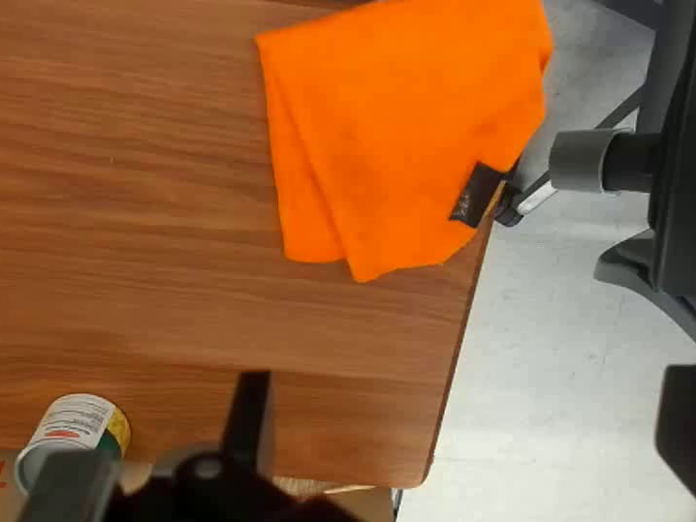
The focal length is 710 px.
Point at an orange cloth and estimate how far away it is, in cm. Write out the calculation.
Location: (404, 93)
Opposite edges: (272, 163), (544, 102)
Apparent size = sqrt((544 - 272)^2 + (163 - 102)^2) = 279 px
Actual size ≈ 16.5 cm
Distance = focal length * actual size / apparent size = 710 * 16.5 / 279 = 42.0 cm
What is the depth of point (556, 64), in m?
1.016
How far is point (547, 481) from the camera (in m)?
1.384
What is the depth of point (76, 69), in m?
0.412
